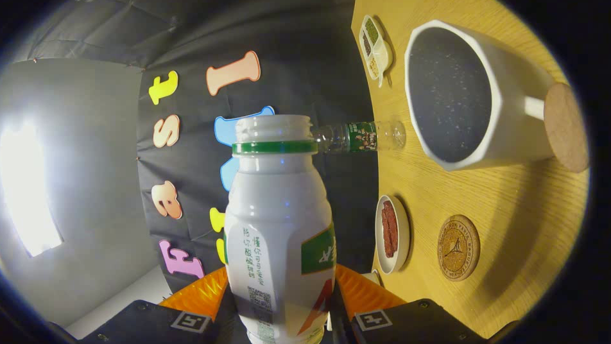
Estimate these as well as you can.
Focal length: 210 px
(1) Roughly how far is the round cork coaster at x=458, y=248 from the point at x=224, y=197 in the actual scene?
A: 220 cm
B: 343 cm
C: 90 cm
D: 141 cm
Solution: C
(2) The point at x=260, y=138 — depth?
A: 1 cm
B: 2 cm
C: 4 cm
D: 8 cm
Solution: D
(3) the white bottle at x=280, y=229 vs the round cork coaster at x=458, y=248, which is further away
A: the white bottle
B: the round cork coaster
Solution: B
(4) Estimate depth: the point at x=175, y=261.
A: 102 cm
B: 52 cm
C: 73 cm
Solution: A
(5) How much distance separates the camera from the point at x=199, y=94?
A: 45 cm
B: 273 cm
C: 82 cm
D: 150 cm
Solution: C
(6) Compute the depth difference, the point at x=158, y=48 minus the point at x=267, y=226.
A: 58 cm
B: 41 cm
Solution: A
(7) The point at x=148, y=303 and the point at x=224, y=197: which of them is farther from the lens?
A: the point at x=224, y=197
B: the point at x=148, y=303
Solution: A
